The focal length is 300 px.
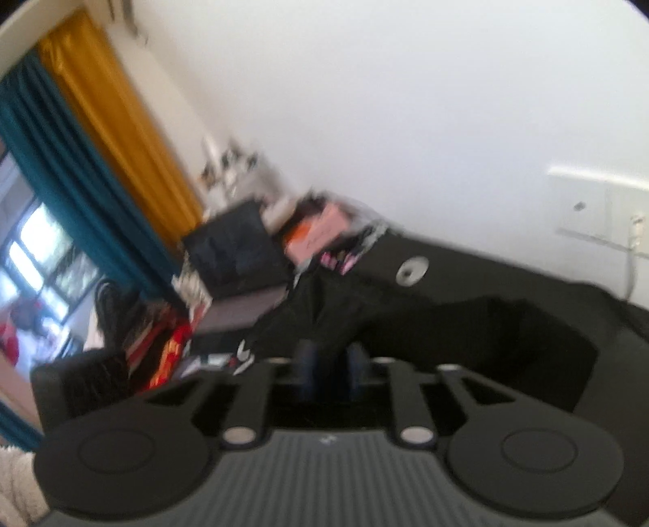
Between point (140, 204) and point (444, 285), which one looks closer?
point (444, 285)

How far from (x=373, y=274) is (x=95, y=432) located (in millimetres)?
566

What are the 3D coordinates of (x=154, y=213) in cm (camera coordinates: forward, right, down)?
(139.8, -89.3, -26.5)

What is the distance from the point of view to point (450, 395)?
6.8cm

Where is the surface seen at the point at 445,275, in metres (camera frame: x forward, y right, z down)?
(0.480, 0.204, 0.019)

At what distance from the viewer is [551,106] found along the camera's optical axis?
0.197m

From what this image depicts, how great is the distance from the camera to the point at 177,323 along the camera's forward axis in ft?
3.628

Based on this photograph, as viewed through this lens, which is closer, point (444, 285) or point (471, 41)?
point (471, 41)

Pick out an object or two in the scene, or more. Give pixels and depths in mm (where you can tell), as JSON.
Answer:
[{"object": "black table", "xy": [506, 283], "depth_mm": 392}, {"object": "garment", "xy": [486, 332]}, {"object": "white disc", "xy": [412, 269], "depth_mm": 537}, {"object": "pink box", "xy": [320, 235], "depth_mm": 803}]

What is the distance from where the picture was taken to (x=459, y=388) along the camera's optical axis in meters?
0.069

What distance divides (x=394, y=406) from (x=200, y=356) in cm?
80.1

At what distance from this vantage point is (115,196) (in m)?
1.247

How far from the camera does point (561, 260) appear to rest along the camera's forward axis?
1.014 ft

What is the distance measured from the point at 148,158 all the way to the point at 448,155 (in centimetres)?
150.0

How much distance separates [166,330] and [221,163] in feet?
2.381

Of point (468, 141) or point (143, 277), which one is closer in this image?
point (468, 141)

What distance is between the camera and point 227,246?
0.851 meters

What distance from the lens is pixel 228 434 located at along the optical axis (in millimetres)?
53
